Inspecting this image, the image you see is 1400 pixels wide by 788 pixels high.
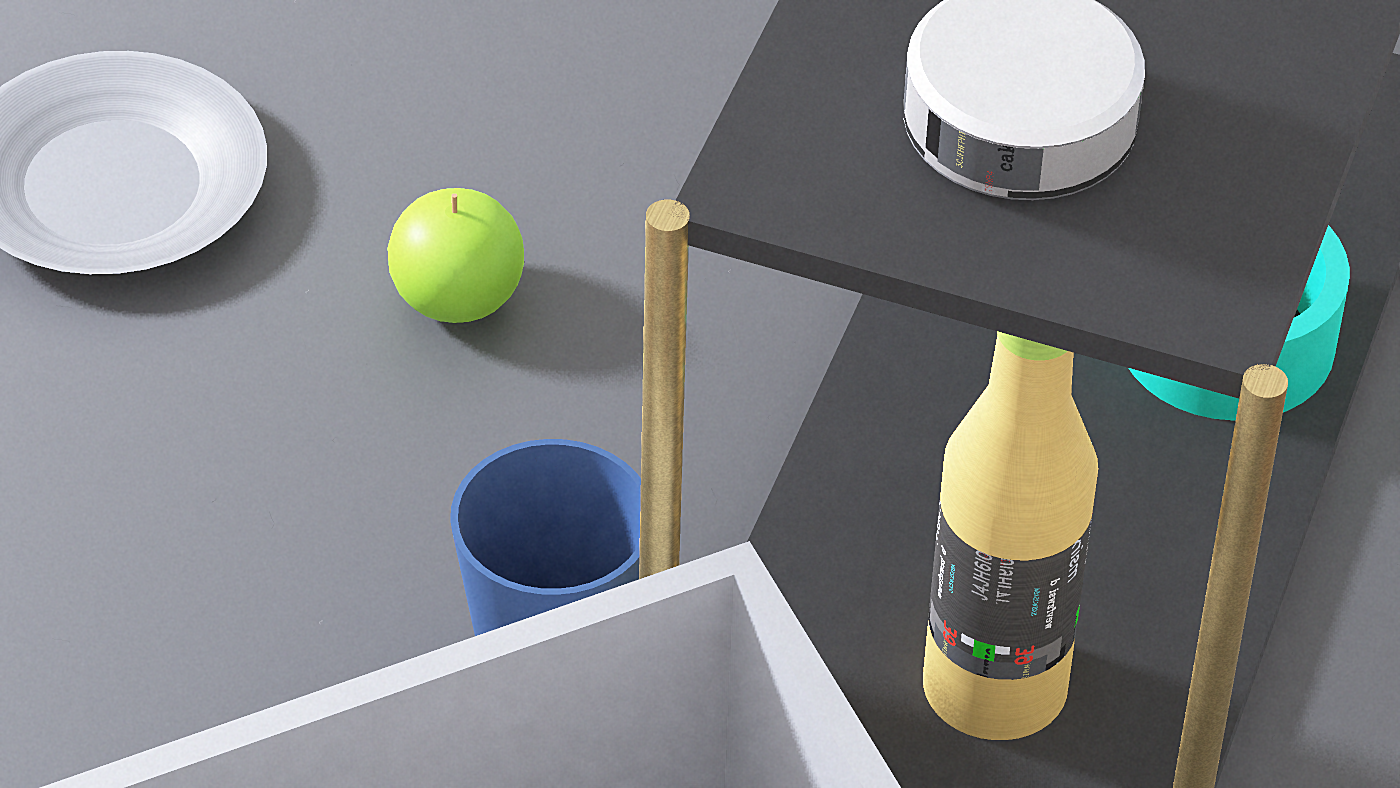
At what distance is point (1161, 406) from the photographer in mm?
1917

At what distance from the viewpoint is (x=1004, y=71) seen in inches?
61.56

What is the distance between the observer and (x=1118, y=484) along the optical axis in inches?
74.27

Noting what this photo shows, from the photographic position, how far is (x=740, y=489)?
6.221 feet

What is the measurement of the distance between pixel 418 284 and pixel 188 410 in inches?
4.50

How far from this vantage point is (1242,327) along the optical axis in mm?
1531

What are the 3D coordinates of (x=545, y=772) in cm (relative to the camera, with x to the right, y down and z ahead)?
(-5.9, 14.5, 168.2)

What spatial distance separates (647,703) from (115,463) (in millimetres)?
331

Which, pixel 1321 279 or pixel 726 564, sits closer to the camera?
pixel 726 564

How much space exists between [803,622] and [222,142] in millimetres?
382

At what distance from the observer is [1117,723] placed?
1.800 meters

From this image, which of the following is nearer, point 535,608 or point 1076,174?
point 1076,174

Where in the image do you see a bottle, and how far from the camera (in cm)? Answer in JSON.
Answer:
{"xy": [1011, 548], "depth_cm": 170.3}

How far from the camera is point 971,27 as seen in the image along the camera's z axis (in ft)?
5.178

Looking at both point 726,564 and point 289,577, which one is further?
point 289,577

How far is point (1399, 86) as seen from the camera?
2054 mm

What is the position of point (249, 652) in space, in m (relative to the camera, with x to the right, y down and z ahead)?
(-0.187, 0.108, 1.831)

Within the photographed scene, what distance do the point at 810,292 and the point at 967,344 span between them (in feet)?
0.265
